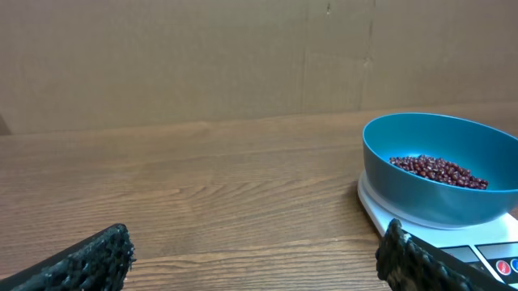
Where's the scale near [481, 243] relative to you, gripper frame, all three ways, in cm? Answer in a sentence.
To bring the fingertips to the scale near [481, 243], the gripper must move 23.0 centimetres right, 13.7 centimetres down and 12.8 centimetres forward.
how much to nudge the hand left or right for the round blue bowl near [401, 134]
In cm, please. Answer in a sentence.
Taken left-right from the claw, the round blue bowl near [401, 134] is located 20.1 centimetres right.
